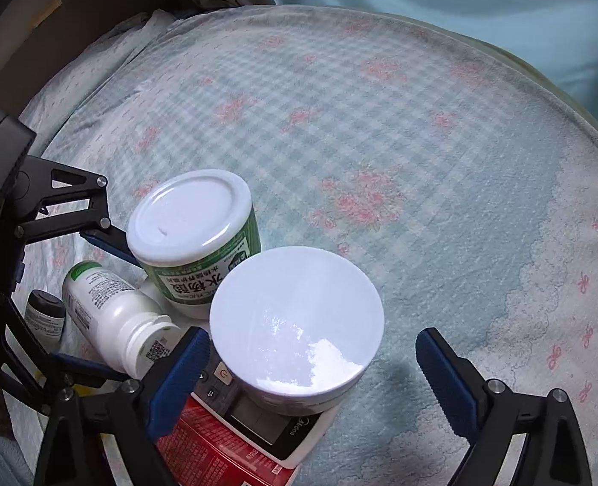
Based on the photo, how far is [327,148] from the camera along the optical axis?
0.182m

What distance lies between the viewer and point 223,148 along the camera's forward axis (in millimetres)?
209

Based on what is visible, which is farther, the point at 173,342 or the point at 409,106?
the point at 409,106

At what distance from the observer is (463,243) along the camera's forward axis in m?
0.134

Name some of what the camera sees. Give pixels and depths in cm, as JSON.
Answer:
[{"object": "checked bed cover", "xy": [396, 137], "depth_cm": 17.3}, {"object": "grey-lidded jar", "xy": [298, 316], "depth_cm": 9.2}, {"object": "remote control", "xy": [268, 427], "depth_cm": 11.0}]

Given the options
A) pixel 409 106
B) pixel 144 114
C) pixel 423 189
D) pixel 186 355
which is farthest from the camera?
pixel 144 114

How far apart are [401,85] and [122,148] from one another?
33.4 centimetres

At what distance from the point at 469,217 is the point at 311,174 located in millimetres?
109

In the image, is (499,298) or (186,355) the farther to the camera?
(499,298)

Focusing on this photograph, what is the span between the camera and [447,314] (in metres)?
0.122

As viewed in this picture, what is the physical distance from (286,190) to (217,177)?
54 millimetres

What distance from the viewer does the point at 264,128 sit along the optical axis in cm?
20.8

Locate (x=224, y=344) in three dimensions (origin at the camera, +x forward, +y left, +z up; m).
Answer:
(0.087, 0.027, -0.036)

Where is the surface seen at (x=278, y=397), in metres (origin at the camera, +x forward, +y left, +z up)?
(0.077, 0.007, -0.052)

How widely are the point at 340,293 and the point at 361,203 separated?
0.258 feet

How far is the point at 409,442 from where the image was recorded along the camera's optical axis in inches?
3.94

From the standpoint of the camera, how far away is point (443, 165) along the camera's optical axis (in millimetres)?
156

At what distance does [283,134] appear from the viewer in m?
0.198
